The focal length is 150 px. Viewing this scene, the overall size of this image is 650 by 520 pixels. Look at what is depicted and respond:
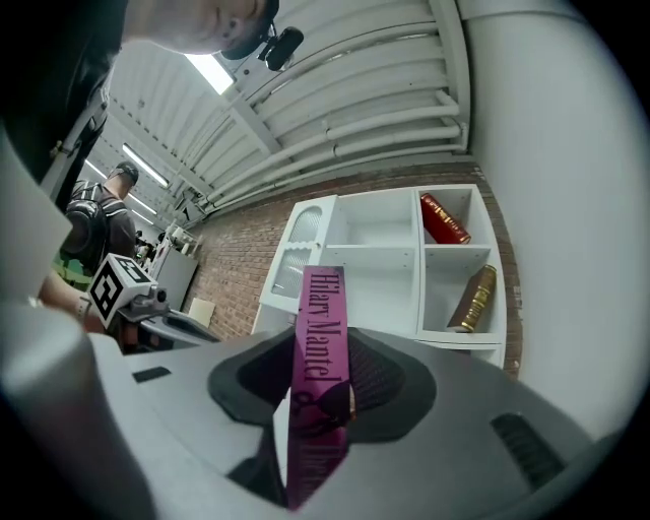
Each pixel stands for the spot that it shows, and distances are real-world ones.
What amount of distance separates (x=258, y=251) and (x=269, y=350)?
1527 mm

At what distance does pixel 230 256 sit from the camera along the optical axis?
169.7 centimetres

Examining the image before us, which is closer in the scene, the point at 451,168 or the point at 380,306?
the point at 380,306

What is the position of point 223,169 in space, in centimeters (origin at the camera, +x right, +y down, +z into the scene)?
(-158.7, -136.1, 197.7)

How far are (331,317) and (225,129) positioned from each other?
2.347 m

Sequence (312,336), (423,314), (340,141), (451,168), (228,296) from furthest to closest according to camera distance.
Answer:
(228,296) > (340,141) > (451,168) > (423,314) > (312,336)

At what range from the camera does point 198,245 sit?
2425 millimetres

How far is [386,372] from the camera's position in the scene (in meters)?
0.063

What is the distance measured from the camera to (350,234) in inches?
37.97

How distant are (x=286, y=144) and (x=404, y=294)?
6.133ft

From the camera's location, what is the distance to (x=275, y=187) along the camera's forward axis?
1682mm

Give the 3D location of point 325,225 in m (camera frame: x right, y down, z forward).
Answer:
(0.004, -0.145, 0.748)

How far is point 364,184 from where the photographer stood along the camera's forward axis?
1.215 metres

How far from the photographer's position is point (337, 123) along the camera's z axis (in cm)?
118.5

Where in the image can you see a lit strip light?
[215,72]

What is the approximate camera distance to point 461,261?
496 mm

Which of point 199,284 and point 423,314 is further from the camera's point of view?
point 199,284

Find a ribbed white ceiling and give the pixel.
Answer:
(334, 91)

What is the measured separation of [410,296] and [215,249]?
2451mm
